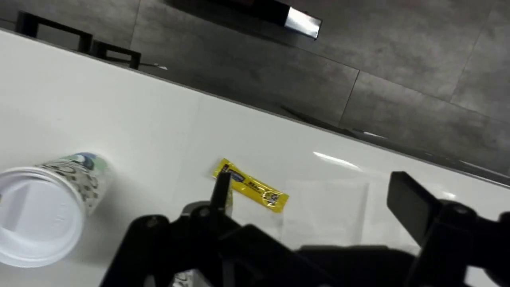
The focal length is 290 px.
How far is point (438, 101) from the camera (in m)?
1.34
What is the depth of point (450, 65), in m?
1.30
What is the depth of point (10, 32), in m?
0.34
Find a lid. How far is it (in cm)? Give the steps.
Pixel: (41, 212)
Opposite edges: (42, 174), (42, 265)
Apparent size = 265 - 174 = 91 px
Physical size ≈ 8.6 cm
Depth = focal length * physical size / apparent size = 290 * 8.6 / 91 = 27.4 cm
